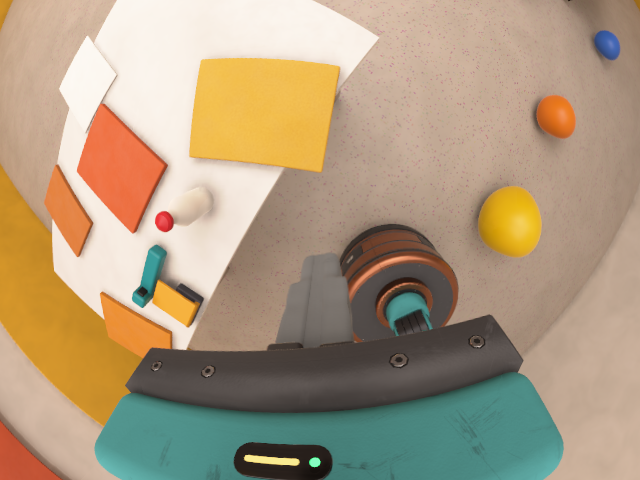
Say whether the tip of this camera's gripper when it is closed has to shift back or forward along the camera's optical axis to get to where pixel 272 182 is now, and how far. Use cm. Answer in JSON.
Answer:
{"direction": "forward", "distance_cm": 41.0}

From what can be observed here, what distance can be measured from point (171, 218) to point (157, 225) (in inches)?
1.25

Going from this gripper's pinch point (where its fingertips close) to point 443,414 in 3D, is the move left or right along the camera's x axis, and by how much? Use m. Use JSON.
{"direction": "right", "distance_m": 0.022}

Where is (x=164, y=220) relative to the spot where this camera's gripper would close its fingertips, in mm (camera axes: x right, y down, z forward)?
(-294, -54, 261)

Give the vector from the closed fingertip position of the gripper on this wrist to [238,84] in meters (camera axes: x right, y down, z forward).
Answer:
(-0.178, -0.353, 0.304)

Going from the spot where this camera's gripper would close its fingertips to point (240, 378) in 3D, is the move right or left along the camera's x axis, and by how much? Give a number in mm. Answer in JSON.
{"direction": "left", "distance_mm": 22}

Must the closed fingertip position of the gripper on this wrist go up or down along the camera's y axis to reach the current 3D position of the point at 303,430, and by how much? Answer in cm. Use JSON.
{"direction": "down", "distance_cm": 2.0}

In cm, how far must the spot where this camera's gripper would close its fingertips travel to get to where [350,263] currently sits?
105.9

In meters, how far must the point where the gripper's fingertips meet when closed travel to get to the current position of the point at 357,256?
1.044

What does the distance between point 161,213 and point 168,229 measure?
0.034 metres

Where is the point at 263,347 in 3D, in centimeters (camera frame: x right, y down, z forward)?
(-44.2, 84.2, 182.6)

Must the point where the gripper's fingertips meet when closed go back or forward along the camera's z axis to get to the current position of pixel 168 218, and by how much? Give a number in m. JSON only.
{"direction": "forward", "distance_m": 0.266}

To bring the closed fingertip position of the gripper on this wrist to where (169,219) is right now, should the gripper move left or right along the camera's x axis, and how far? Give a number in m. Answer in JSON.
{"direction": "left", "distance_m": 0.286}

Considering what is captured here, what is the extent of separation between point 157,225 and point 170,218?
0.030 meters

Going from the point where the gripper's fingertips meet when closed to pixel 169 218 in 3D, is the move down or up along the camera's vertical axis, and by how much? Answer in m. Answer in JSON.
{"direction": "up", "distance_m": 0.058}

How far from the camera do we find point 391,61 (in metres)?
1.054

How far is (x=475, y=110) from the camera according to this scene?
1.113 meters

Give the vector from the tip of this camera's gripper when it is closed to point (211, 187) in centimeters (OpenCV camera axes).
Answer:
(-26.7, -14.5, 41.8)

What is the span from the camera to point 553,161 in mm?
1160

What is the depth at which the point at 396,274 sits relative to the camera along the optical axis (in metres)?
1.026
